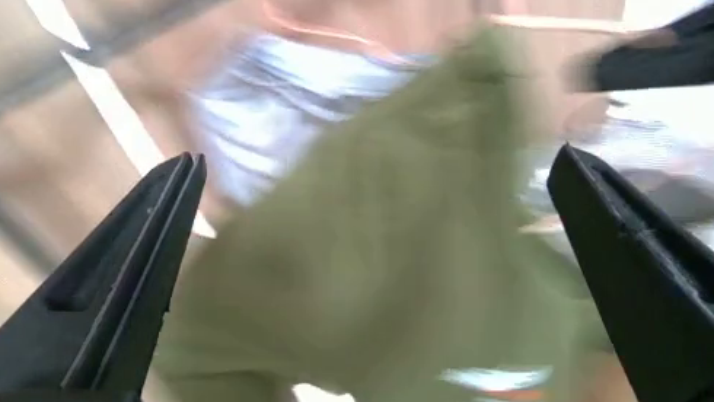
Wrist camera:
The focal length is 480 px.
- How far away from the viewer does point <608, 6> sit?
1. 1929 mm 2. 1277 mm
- 2.
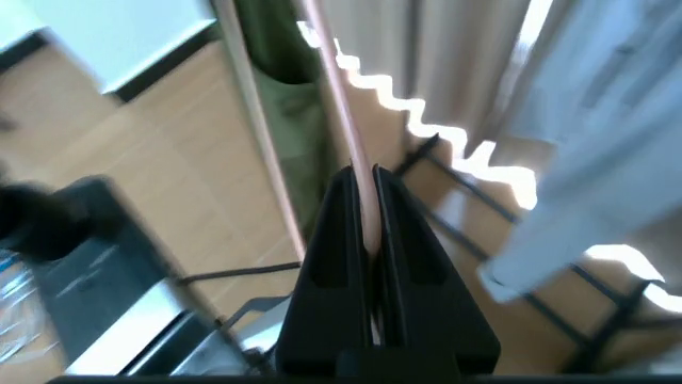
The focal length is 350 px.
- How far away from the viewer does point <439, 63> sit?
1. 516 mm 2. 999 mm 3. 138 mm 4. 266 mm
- 2.
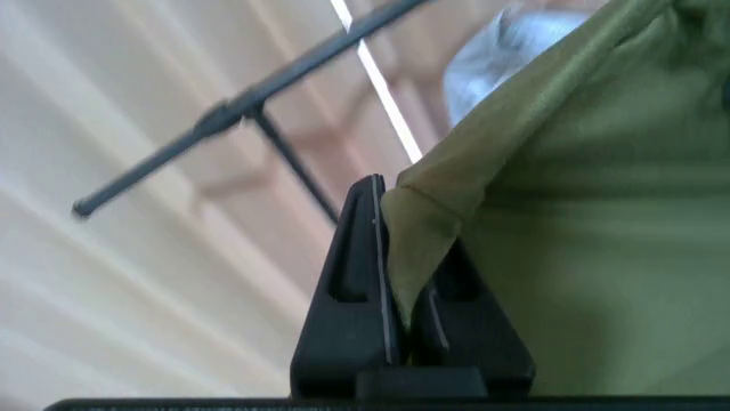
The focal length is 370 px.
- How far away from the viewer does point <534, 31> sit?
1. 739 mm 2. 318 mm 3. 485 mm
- 3.
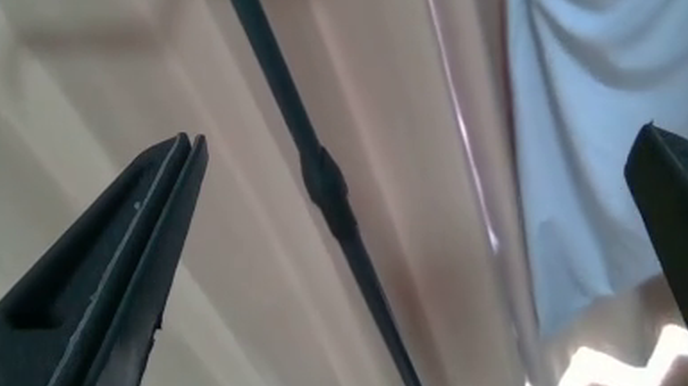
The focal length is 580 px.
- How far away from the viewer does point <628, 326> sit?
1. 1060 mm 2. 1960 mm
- 1.
